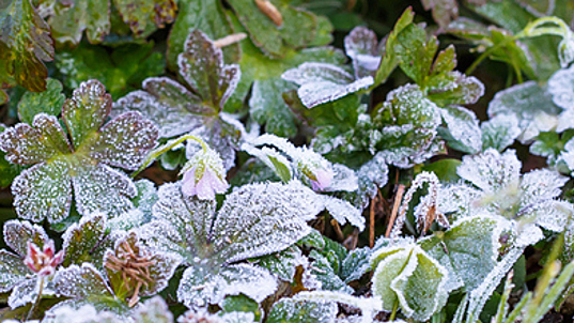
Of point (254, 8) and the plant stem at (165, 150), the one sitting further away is point (254, 8).
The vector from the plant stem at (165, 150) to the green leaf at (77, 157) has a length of 36 millimeters.
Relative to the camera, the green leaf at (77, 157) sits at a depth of 336 millimeters.
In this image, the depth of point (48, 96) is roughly 360 millimeters.
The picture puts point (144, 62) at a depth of 407 millimeters.
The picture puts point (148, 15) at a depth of 389 millimeters.
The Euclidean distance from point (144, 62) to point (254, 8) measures 57 millimeters.
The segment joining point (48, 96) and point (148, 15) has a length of 58 millimeters.
